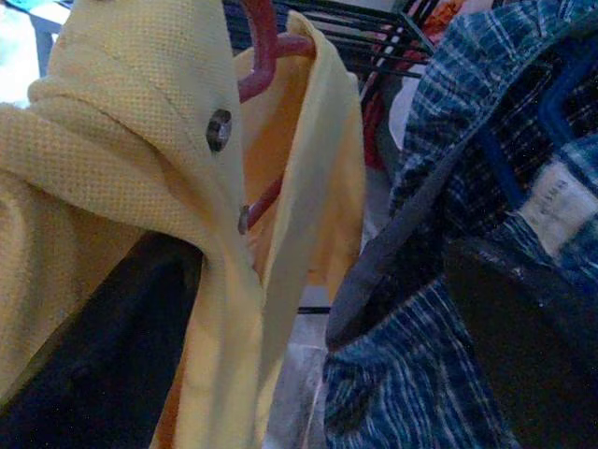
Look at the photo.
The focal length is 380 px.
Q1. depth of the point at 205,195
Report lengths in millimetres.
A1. approx. 83 millimetres

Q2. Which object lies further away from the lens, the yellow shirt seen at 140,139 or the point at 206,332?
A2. the point at 206,332

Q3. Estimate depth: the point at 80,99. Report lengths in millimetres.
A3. approx. 66 millimetres

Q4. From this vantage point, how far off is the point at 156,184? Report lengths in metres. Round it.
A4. approx. 0.07 metres

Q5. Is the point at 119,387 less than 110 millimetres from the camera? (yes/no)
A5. yes

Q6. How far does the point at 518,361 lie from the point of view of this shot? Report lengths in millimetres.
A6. approx. 71 millimetres

